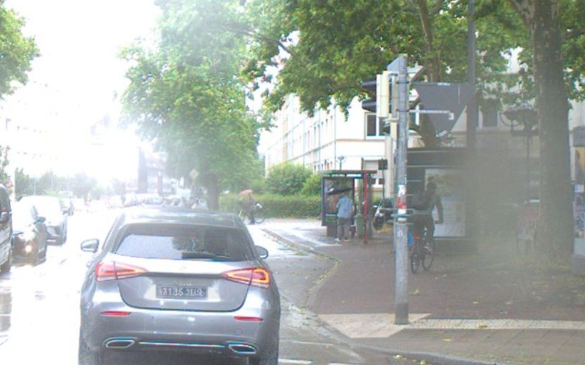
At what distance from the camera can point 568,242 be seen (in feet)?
91.0

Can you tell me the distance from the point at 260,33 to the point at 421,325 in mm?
24984

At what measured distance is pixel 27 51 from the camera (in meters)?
59.0

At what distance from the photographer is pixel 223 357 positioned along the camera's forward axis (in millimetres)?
10115

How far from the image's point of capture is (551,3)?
2848cm

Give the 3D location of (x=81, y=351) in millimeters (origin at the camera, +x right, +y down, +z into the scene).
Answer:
(-1721, 1322, 9927)

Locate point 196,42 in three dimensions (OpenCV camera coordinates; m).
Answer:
(-3.19, -4.43, 40.61)

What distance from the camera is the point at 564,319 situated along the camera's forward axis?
16.6 meters

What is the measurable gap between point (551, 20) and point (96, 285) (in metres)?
20.3

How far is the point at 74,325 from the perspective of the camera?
986 centimetres

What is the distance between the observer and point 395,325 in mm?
16543

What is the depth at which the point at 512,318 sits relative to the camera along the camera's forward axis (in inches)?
663

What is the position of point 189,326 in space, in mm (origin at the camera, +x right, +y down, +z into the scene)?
(-842, 1126, 10009)

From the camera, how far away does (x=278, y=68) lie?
48.2m
